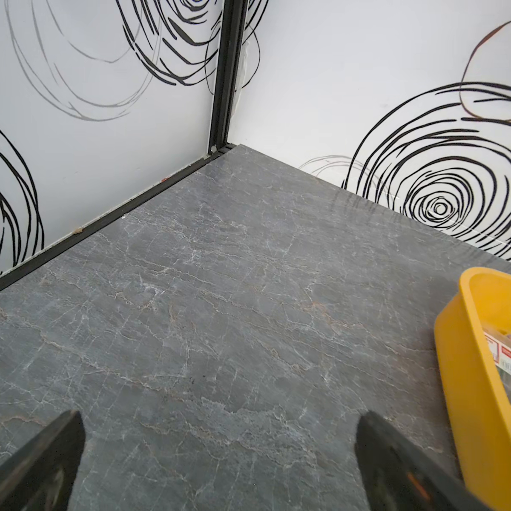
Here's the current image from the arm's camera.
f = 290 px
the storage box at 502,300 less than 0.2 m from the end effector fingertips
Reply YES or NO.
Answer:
NO
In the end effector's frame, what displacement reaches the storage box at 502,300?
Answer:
right: 0.297 m; down: 0.085 m; forward: 0.186 m
